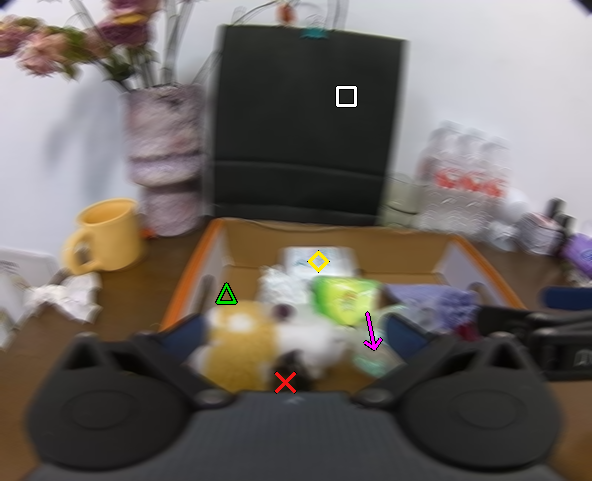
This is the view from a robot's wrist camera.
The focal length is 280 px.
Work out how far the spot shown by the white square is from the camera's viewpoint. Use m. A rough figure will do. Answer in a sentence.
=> From where the picture was taken, the spot shown by the white square is about 0.32m away.
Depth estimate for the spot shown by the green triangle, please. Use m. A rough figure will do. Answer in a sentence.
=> Seen from the camera, the spot shown by the green triangle lies at a depth of 0.32m.
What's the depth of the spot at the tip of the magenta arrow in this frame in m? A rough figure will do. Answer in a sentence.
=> Looking through the camera, the spot at the tip of the magenta arrow is about 0.21m away.
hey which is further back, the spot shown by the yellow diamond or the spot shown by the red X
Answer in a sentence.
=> Checking the spot shown by the yellow diamond against the spot shown by the red X, the farther from the camera turns out to be the spot shown by the yellow diamond.
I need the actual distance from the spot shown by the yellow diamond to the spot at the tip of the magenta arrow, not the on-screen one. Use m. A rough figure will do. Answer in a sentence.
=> In the real scene, the spot shown by the yellow diamond and the spot at the tip of the magenta arrow are separated by 0.13m, point to point.
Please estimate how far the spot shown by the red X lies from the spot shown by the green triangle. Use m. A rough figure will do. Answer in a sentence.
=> The straight-line distance between the spot shown by the red X and the spot shown by the green triangle is 0.14m.
